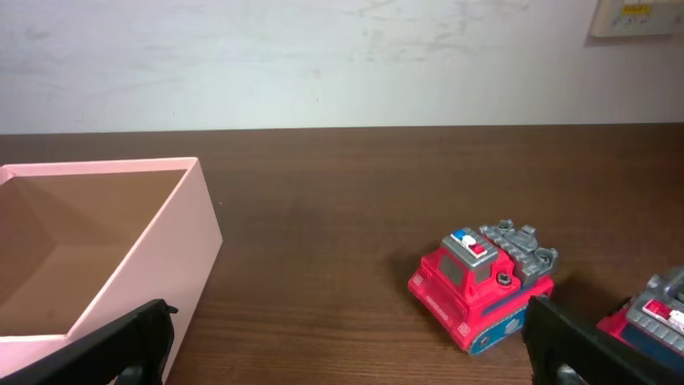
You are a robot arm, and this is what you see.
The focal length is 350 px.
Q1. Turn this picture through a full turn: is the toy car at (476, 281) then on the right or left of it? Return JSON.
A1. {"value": "right"}

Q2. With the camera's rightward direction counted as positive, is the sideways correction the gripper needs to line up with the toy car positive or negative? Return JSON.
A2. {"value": "positive"}

